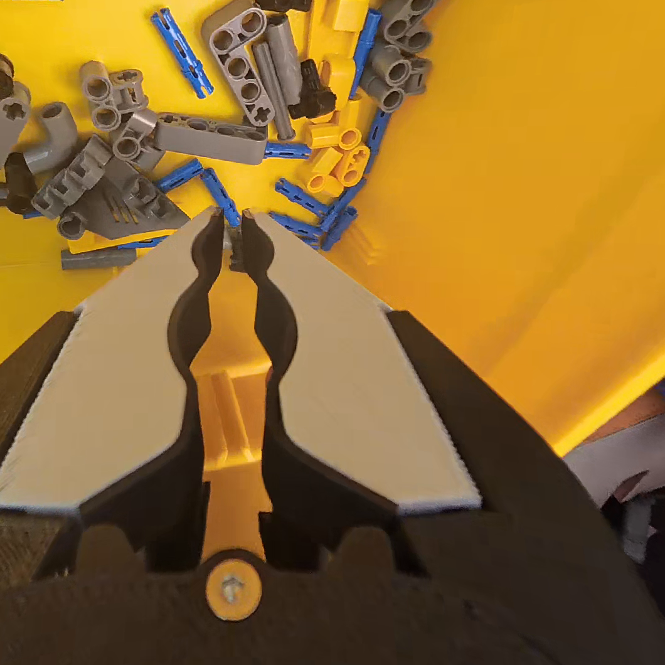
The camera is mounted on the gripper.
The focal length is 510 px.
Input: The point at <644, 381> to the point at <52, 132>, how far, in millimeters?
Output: ~144 millimeters
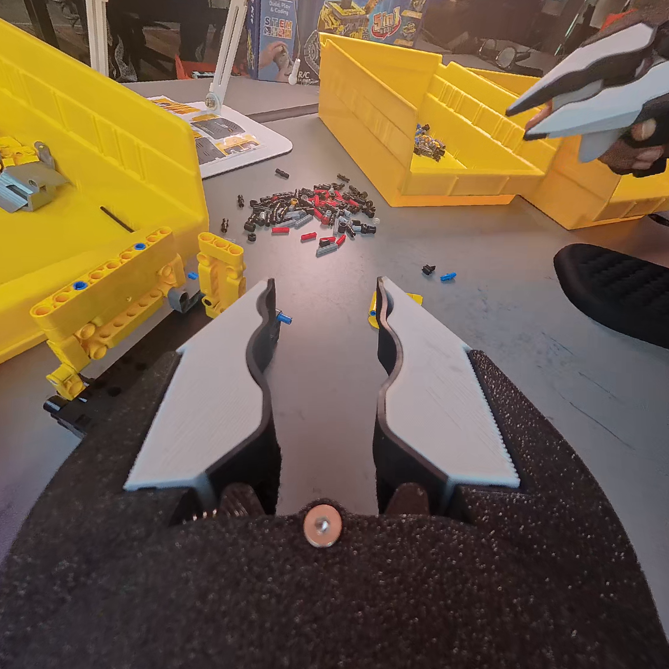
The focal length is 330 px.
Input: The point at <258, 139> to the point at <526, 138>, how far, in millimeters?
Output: ~311 millimeters
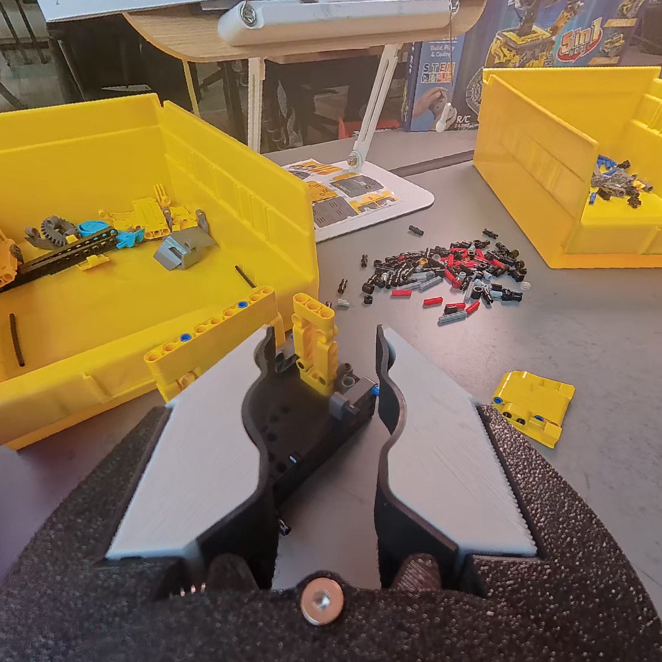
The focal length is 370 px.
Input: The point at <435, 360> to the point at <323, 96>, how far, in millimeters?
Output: ~2755 millimeters
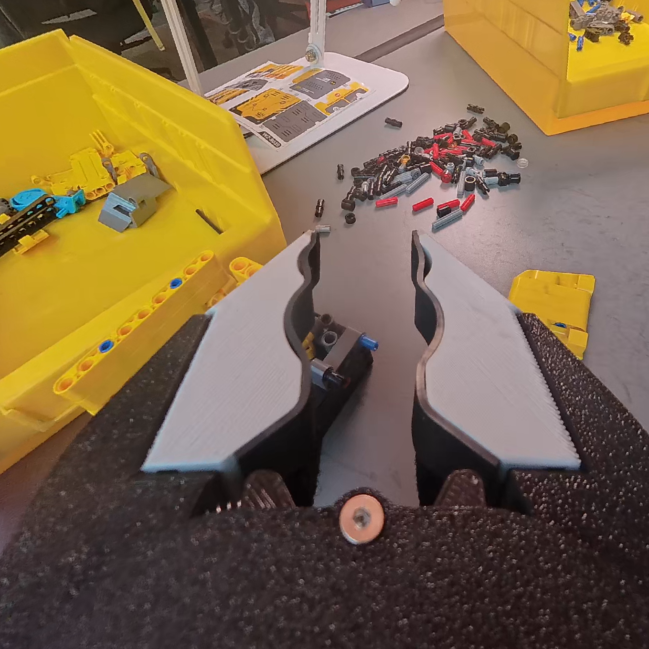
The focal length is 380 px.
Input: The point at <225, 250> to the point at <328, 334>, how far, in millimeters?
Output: ~71 millimeters
